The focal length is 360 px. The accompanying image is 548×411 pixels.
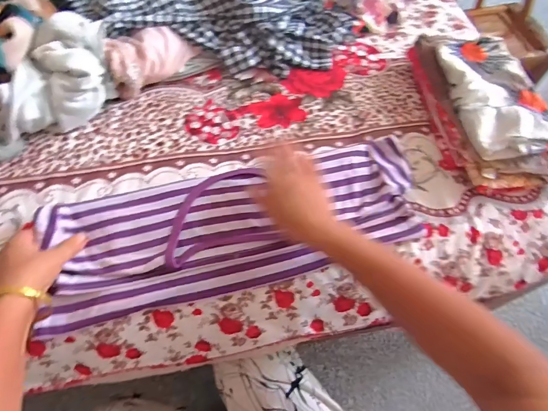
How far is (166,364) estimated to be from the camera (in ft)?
1.463

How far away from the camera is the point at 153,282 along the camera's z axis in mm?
426

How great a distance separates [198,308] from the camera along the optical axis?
434 millimetres

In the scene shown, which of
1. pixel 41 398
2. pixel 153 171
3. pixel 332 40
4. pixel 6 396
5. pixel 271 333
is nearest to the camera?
pixel 6 396

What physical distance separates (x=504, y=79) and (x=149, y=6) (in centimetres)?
57.3

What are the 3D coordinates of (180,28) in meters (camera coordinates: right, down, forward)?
(-0.159, -0.303, 0.617)

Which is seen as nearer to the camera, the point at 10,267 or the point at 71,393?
the point at 10,267

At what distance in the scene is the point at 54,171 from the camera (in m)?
0.522

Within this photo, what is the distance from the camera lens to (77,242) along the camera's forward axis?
0.440 meters

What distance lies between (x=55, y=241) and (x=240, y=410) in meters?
0.318

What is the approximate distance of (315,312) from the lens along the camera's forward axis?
17.90 inches

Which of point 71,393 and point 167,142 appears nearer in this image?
point 167,142

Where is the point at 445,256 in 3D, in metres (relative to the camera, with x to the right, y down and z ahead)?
(0.227, 0.068, 0.468)

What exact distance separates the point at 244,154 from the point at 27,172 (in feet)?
1.011

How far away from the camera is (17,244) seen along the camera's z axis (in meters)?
0.408

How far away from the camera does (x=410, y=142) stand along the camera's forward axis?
1.836 feet

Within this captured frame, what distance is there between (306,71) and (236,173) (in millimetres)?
263

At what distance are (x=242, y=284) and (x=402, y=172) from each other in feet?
0.881

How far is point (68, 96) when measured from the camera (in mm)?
528

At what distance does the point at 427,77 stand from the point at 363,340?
0.620 meters

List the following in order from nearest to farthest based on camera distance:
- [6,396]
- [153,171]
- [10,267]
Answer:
[6,396]
[10,267]
[153,171]

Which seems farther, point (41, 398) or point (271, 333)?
point (41, 398)

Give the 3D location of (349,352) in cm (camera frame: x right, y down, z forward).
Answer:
(18.5, 35.7, 86.7)
